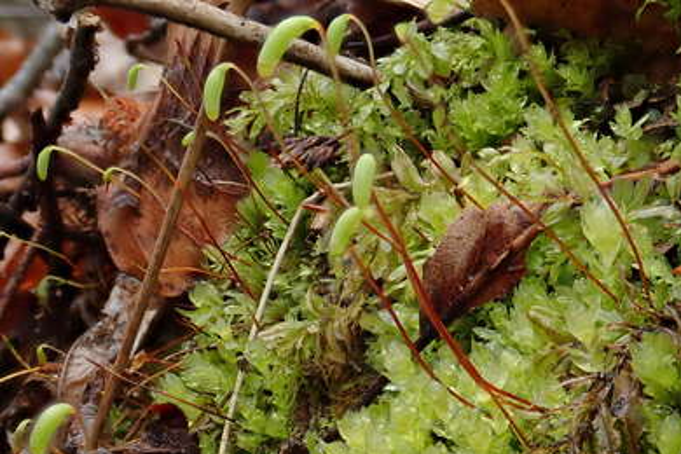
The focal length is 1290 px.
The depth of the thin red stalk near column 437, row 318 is 12 centimetres.
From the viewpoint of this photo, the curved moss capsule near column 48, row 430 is 12 centimetres away.
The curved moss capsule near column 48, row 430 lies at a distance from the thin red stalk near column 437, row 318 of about 4 centimetres.
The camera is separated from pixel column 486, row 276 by 12 centimetres.
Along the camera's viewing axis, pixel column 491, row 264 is 12 centimetres out.
